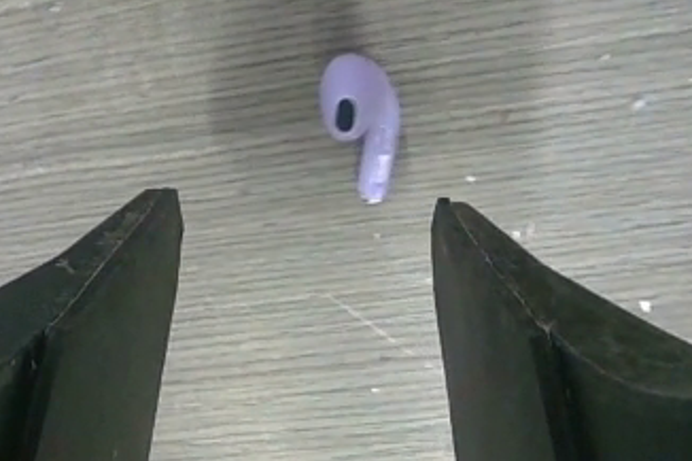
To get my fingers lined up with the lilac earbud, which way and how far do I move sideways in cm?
right by 1.1 centimetres
